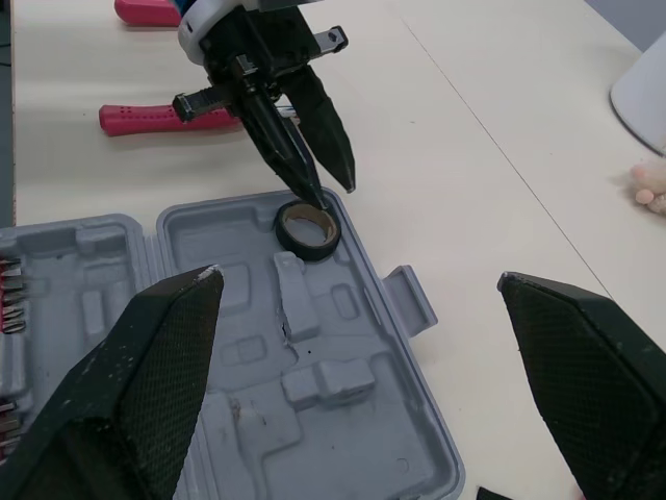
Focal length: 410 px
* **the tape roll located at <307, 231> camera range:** 26.6 centimetres
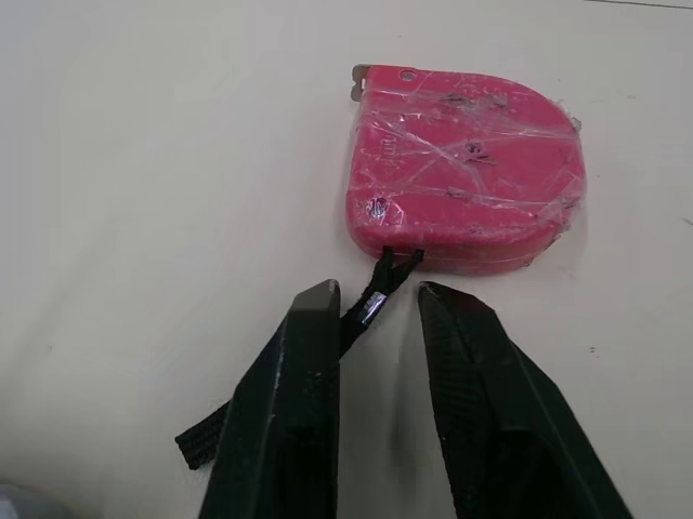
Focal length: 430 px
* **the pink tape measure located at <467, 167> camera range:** 10.2 centimetres
